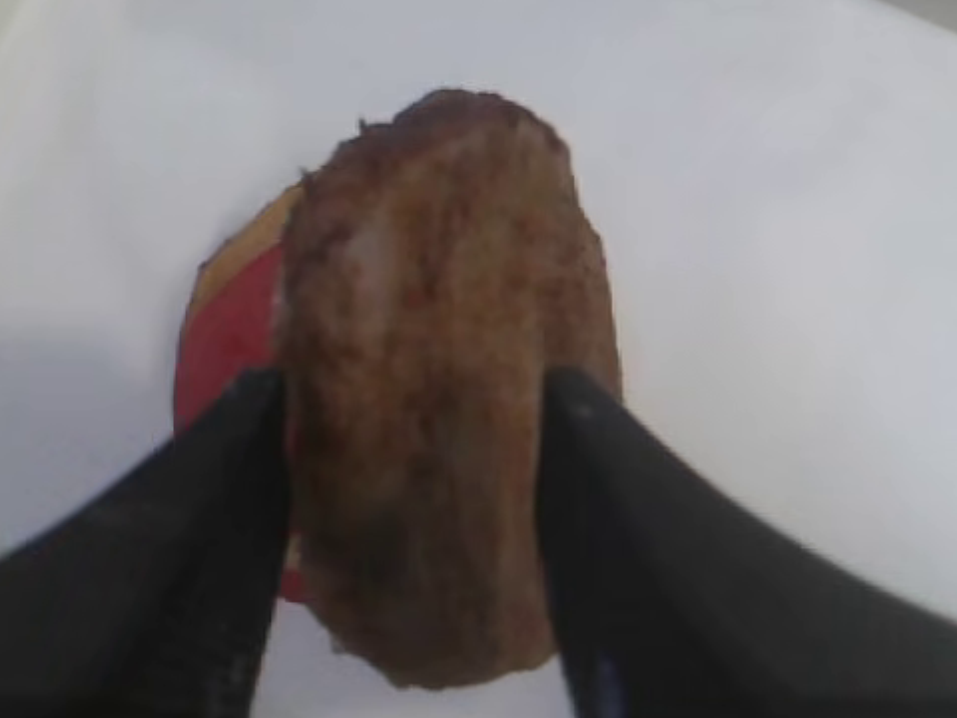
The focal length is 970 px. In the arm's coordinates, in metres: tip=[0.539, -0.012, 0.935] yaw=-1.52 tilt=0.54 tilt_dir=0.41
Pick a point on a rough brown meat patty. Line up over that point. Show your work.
Rough brown meat patty: at (433, 393)
Where the gripper would land: (414, 440)
Error right in the image: about 0.003 m
Error up in the image: about 0.006 m
Image right, in the arm's axes = (cos(yaw), sin(yaw)) = (cos(-1.52), sin(-1.52)) = (0.051, -0.999)
Image up, in the arm's axes = (-sin(yaw), cos(yaw)) = (0.999, 0.051)
Move = error right * image right + error up * image up = 0.003 * (0.051, -0.999) + 0.006 * (0.999, 0.051) = (0.006, -0.003) m
New position = tip + move = (0.539, -0.012) + (0.006, -0.003) = (0.545, -0.015) m
Length of the move = sqrt(0.006^2 + (-0.003)^2) = 0.007 m
Lined up before the move (within 0.02 m)? 0.007 < 0.02, so yes
